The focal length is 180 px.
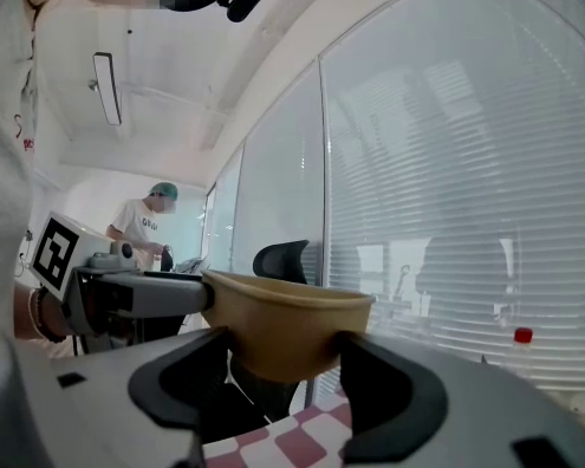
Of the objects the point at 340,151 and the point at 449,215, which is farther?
the point at 340,151

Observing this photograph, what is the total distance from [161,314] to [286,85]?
58.72 inches

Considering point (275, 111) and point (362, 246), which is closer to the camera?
point (362, 246)

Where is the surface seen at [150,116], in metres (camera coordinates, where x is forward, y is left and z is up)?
(2.049, 2.155, 1.848)

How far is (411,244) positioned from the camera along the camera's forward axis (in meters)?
0.426

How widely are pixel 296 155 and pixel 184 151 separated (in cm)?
306.6

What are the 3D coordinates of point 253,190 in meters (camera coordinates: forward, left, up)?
(1.283, 0.285, 0.318)

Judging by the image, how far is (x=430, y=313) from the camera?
35.2 centimetres

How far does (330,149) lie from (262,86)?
138.2 centimetres

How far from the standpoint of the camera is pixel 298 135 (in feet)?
3.009

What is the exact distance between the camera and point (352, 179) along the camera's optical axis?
2.017ft

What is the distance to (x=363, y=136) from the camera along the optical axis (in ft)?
1.932

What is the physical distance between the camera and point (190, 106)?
2097 mm

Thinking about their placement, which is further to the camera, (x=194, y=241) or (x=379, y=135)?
(x=194, y=241)

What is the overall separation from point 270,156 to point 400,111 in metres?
0.851

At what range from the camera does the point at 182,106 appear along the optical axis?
81.29 inches

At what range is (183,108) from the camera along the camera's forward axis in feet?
6.844

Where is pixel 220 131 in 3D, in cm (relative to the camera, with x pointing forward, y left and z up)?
(273.1, 121.8, 176.2)

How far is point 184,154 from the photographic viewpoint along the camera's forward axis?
2920 mm

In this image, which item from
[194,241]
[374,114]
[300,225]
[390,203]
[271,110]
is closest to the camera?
[390,203]

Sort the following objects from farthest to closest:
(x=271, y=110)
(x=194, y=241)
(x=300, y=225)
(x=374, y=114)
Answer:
(x=194, y=241), (x=271, y=110), (x=300, y=225), (x=374, y=114)

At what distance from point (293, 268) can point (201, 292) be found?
18.27 inches

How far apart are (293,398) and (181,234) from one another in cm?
299.2
